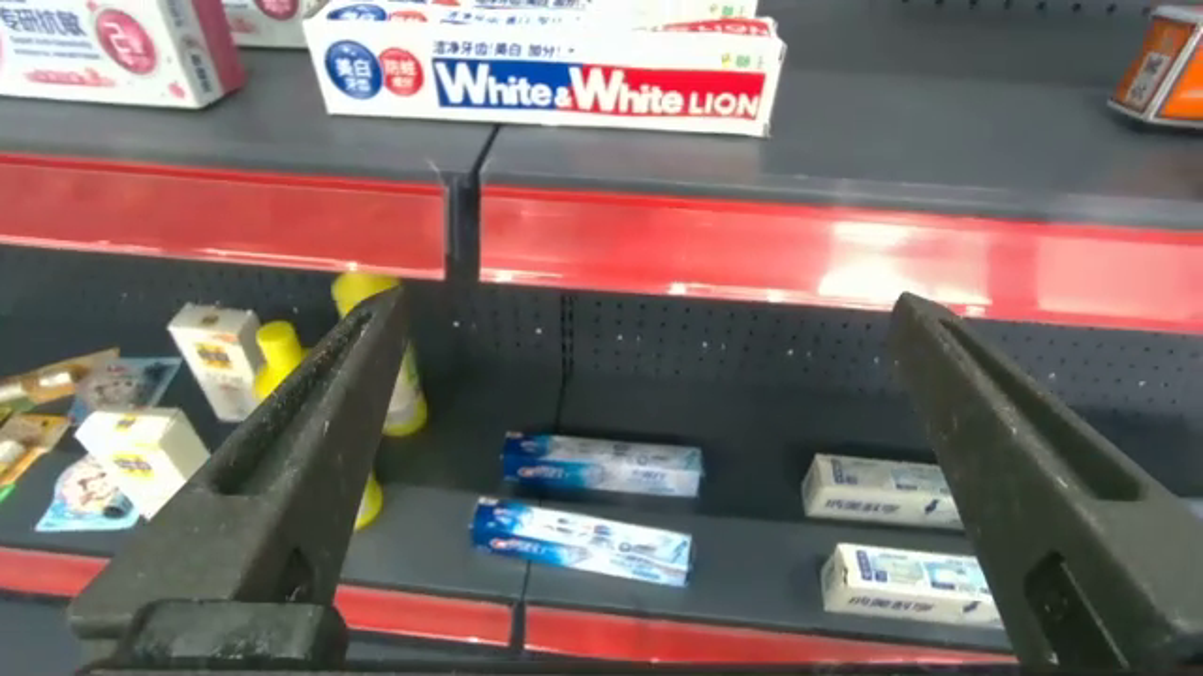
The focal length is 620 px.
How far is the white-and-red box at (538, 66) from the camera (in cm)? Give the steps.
True size ≈ 21.3 cm
Endpoints: (313, 55), (778, 78)
Apparent size = √((778 − 313)² + (78 − 55)²) = 466 px
Distance from the camera = focal length × true size / apparent size = 620 × 21.3 / 466 = 28.3 cm
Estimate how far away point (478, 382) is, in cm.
72.2
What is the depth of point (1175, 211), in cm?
24.4
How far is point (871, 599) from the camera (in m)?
0.522
